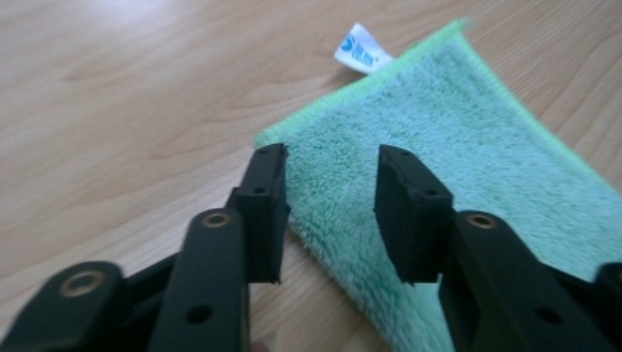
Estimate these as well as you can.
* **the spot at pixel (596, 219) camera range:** 13.6 centimeters
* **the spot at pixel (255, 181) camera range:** 8.1 centimeters
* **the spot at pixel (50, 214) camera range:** 11.8 centimeters
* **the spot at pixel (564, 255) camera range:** 11.9 centimeters
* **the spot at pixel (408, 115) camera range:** 14.1 centimeters
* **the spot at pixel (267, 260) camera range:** 7.9 centimeters
